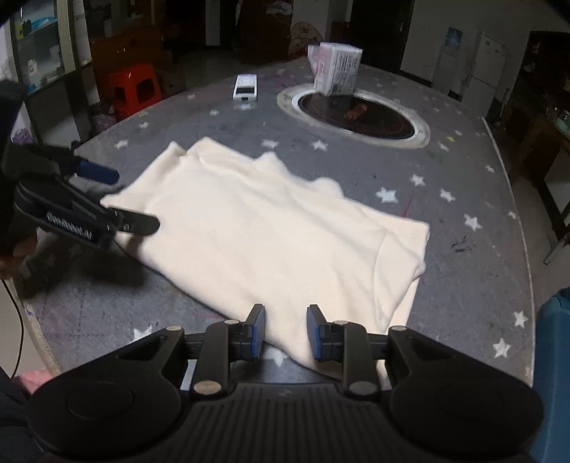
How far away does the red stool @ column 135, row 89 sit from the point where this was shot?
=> roughly 58.0 inches
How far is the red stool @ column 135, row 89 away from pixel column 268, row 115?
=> roughly 70.3 inches
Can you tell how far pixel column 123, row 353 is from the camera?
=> roughly 2.4 inches
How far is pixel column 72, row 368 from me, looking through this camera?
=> roughly 5.5 inches
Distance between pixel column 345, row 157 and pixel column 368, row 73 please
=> roughly 25.3 inches
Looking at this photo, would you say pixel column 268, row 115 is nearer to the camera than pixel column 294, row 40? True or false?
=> true
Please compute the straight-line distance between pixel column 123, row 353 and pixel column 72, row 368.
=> roughly 6.1 inches
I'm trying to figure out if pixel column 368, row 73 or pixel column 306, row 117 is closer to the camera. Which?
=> pixel column 306, row 117
